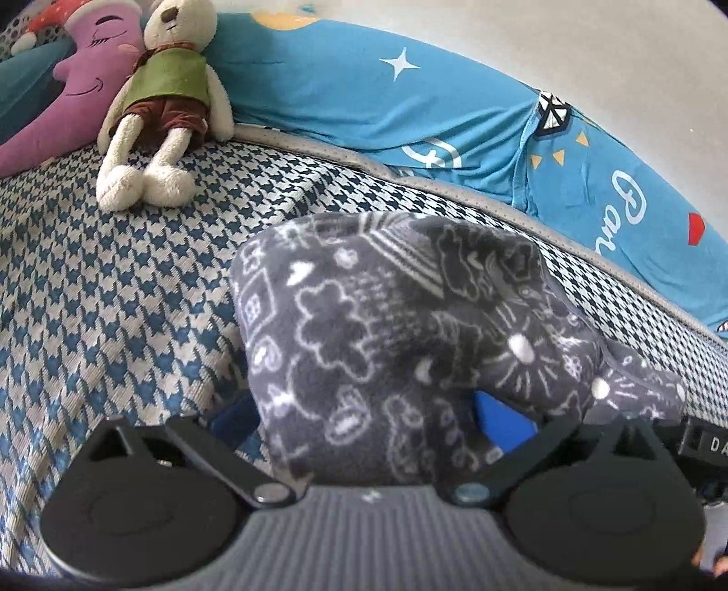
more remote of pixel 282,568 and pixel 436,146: Pixel 436,146.
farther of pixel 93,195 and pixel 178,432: Pixel 93,195.
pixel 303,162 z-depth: 34.5 cm.
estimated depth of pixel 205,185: 28.1 cm.
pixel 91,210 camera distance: 22.2 cm.
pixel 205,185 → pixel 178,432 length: 27.6 cm.
